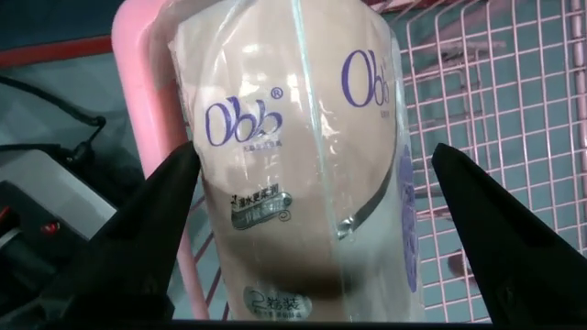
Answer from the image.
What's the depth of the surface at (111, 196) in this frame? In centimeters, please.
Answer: 63.0 centimeters
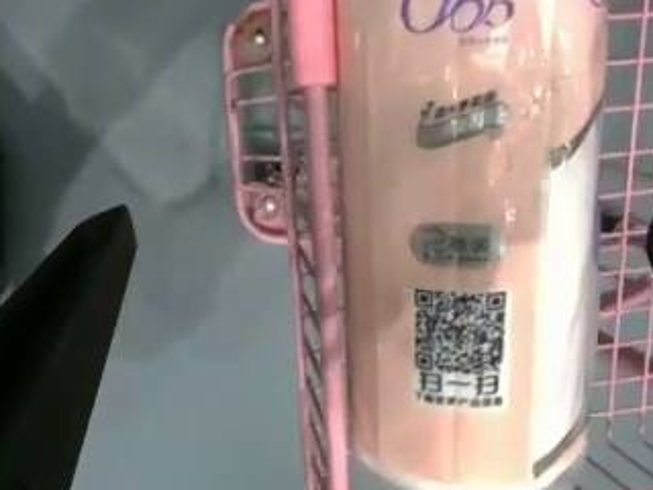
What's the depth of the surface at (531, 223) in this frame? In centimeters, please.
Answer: 20.4 centimeters
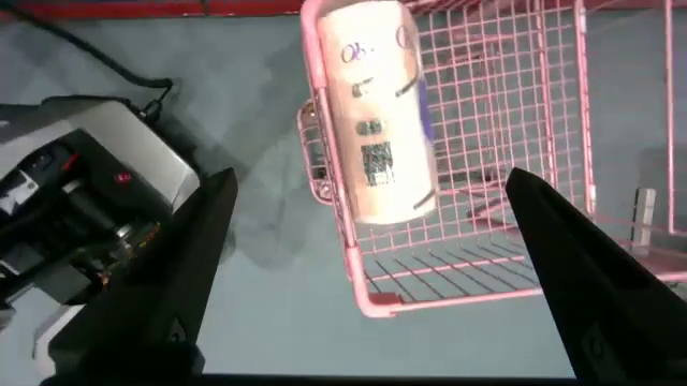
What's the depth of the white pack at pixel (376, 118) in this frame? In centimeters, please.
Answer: 33.7 centimeters
